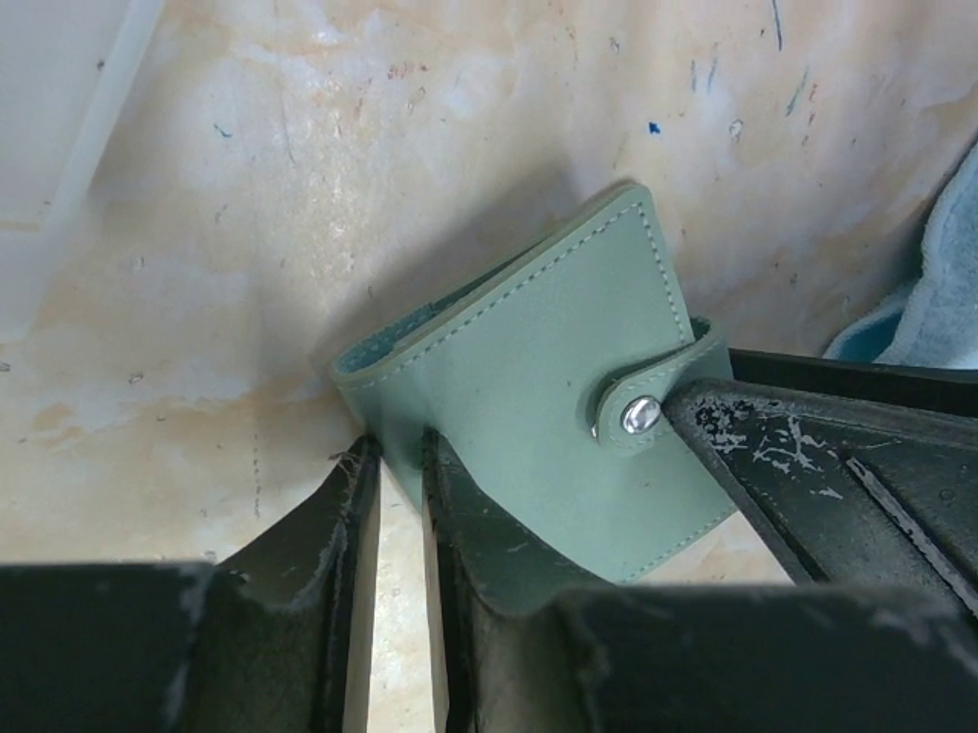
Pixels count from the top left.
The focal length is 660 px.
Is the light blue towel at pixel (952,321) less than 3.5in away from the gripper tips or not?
No.
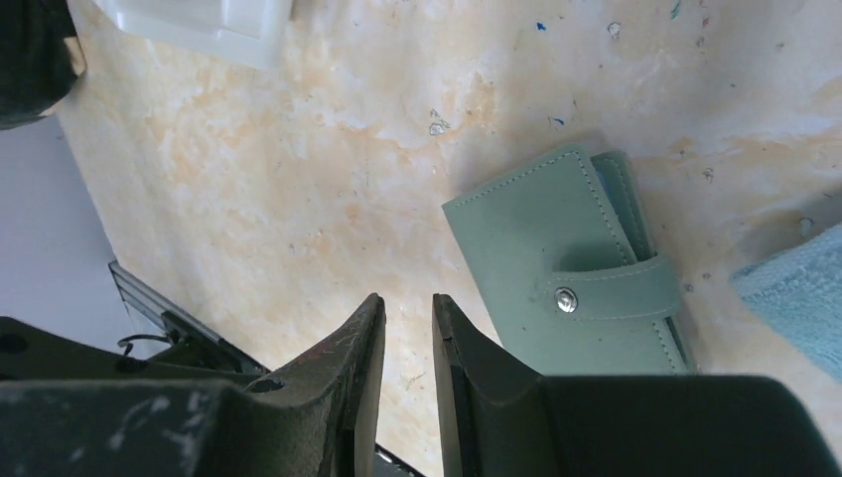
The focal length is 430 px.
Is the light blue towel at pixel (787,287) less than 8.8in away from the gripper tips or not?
Yes.
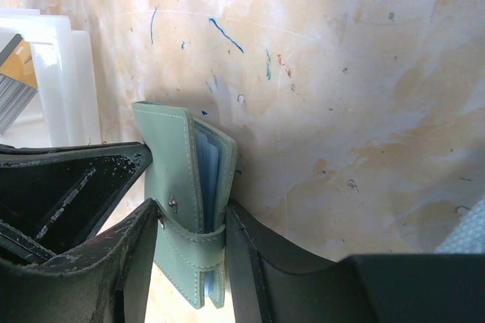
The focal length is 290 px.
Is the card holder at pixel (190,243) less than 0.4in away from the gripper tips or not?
No.
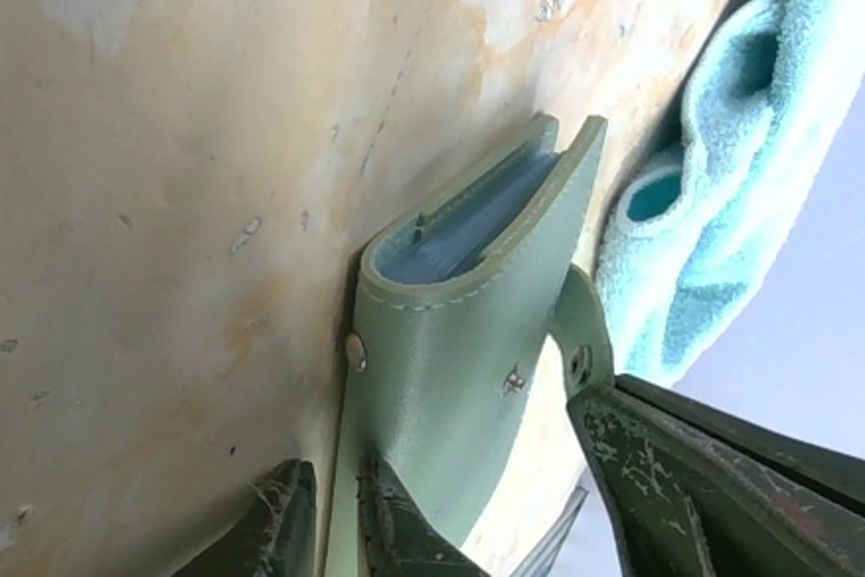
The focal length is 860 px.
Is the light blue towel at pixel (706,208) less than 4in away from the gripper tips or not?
No.
